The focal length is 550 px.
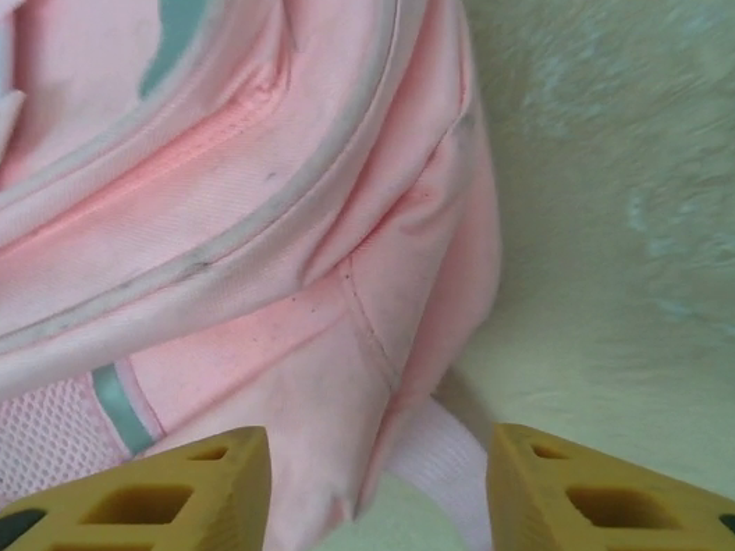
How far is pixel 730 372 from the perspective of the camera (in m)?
0.144

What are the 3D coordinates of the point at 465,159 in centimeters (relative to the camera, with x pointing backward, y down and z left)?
(-13.1, -2.8, -2.4)

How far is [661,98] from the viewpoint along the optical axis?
0.160 m

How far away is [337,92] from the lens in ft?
0.383

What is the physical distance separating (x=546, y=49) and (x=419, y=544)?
164 mm

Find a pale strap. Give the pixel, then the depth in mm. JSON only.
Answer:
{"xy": [443, 473], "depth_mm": 167}

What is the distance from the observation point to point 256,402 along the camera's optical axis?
0.460 feet

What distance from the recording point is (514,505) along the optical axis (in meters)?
0.080

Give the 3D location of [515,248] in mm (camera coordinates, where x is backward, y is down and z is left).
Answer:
(-172, -9, -47)

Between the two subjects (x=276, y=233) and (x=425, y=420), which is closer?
(x=276, y=233)

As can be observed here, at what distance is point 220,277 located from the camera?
0.118 m

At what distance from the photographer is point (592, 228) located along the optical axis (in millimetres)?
163

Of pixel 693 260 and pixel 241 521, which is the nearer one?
pixel 241 521

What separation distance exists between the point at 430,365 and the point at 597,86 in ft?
0.333

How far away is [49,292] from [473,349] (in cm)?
11.9

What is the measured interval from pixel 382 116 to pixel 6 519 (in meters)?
0.096

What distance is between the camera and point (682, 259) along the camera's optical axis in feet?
0.499

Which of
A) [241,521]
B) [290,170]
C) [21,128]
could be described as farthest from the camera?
[21,128]
